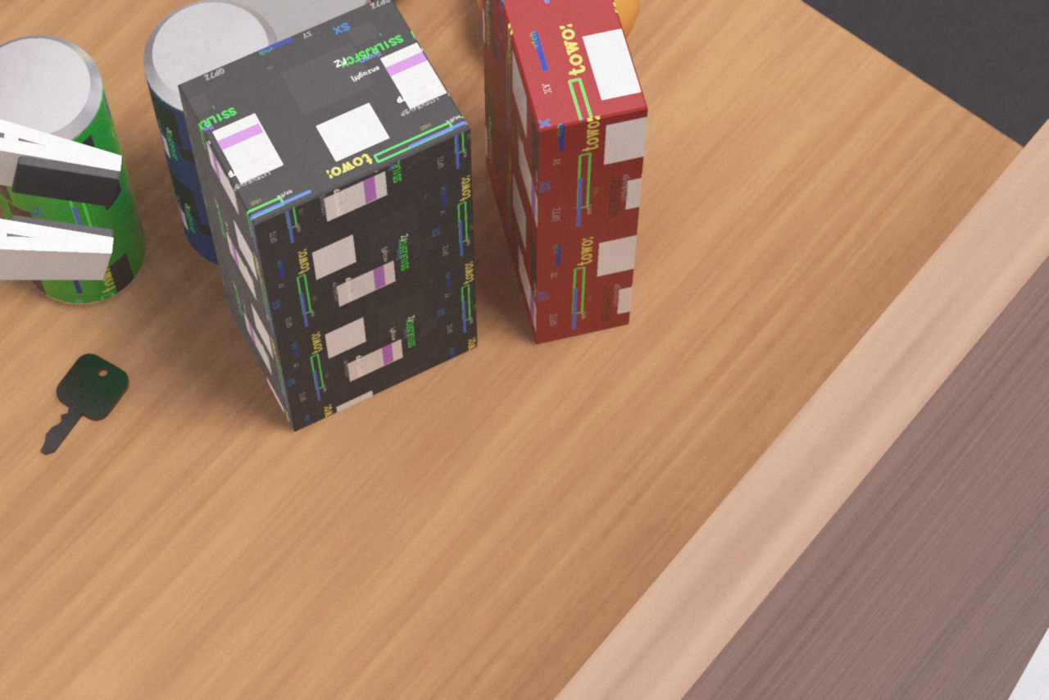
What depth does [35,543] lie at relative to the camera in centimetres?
100.7

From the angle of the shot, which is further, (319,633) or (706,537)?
(319,633)

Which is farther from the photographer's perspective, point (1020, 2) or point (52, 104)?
point (1020, 2)

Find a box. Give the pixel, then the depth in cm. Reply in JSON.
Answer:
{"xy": [338, 208], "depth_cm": 89.0}

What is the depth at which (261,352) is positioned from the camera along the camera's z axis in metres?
1.016

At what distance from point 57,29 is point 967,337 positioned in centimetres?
66.9

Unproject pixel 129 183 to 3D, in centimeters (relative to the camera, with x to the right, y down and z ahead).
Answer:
(-16.3, -6.9, 101.6)

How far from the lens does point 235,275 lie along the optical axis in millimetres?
982

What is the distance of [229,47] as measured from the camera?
37.58 inches

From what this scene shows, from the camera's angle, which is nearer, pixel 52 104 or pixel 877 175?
pixel 52 104

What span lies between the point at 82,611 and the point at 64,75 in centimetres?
21.6

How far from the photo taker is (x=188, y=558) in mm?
1004

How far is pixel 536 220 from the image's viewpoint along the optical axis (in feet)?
3.130

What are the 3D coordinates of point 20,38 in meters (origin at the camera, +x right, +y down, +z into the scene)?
(-0.196, -0.121, 0.958)

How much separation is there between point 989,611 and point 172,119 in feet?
1.280

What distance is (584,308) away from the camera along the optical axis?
102.8 cm

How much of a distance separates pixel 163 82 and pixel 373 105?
0.334 feet

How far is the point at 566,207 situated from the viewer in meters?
0.947
